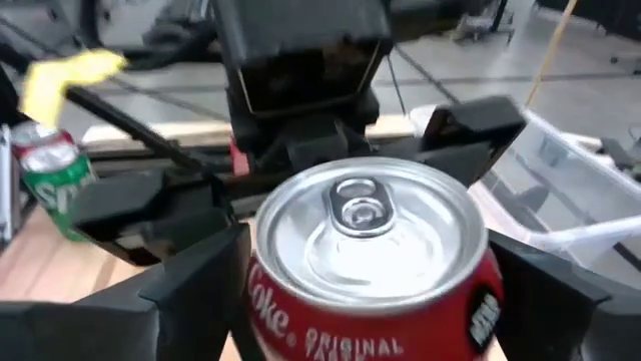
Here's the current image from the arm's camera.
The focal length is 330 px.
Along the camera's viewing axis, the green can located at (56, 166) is 0.367m out.
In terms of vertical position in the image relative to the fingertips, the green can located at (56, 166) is further up.
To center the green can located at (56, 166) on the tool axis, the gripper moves 0.319m to the left and 0.055m down.
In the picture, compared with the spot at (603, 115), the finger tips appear lower.
